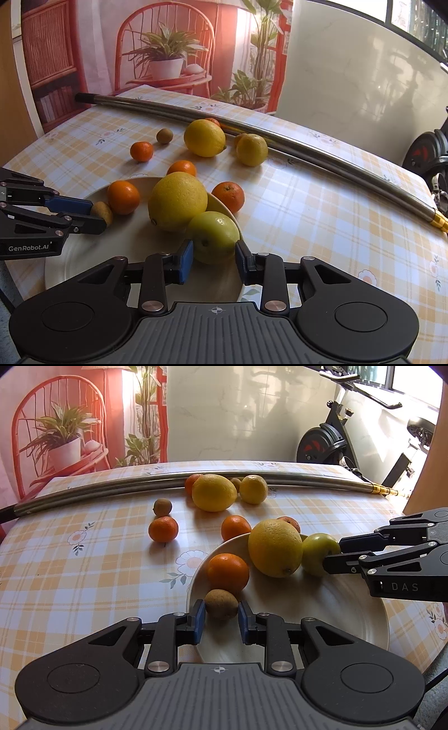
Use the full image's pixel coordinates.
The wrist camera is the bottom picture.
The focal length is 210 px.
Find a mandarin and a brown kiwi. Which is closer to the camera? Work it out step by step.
Mandarin: at (228, 573), depth ≈ 17.7 cm
Brown kiwi: at (221, 604), depth ≈ 15.1 cm
Depths: 15.1 < 17.7
Closer to the camera: brown kiwi
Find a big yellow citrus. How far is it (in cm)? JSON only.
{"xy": [276, 548], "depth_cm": 18.5}
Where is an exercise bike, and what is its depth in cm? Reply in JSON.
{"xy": [331, 439], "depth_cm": 98.2}
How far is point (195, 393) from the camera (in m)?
1.01
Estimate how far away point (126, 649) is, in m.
0.07
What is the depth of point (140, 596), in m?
0.19
